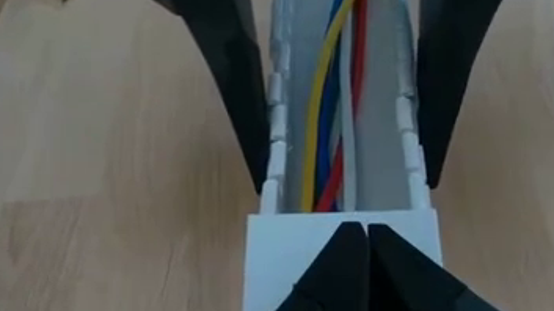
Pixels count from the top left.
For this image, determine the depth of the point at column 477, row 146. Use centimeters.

In camera coordinates, the point at column 477, row 146 has a depth of 19.7 centimeters.

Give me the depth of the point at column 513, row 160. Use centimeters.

The z-distance from the camera to the point at column 513, row 160 is 19.1 centimeters.

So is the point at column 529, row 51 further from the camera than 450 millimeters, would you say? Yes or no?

no

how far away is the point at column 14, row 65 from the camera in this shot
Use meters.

In this image, the depth of the point at column 14, row 65 is roughly 0.274 meters.

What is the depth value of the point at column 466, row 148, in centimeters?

The z-distance from the camera to the point at column 466, row 148 is 19.8 centimeters.

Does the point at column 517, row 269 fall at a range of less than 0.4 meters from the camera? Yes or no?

yes

